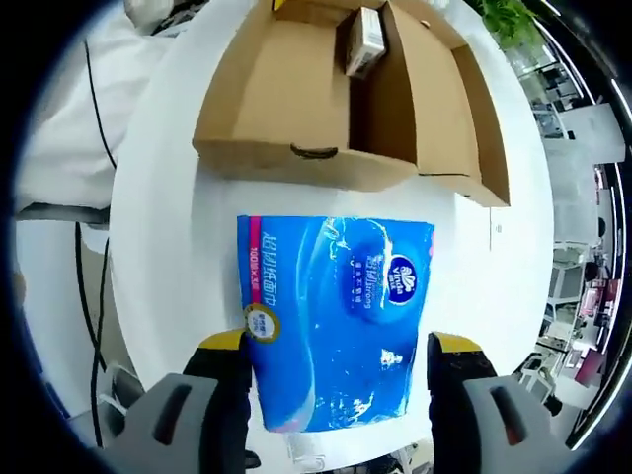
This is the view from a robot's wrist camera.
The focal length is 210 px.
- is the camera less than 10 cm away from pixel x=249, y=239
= yes
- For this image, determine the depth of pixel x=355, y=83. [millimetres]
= 213
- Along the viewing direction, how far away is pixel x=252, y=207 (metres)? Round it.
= 0.19
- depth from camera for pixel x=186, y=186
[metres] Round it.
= 0.17
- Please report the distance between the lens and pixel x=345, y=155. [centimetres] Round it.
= 12
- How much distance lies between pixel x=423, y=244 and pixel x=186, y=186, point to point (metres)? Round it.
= 0.22
